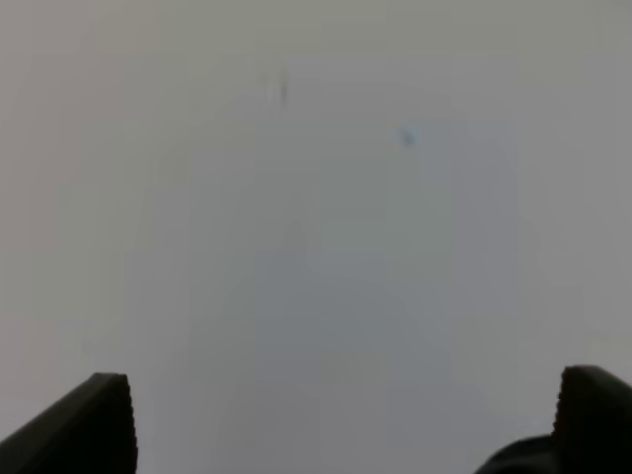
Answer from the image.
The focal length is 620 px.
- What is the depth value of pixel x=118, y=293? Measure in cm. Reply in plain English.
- Looks like 31.3 centimetres.
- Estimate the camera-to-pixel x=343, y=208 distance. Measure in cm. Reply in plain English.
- About 32.9 centimetres.
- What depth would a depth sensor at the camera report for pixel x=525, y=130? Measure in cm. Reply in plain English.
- I'd estimate 34.3 centimetres.
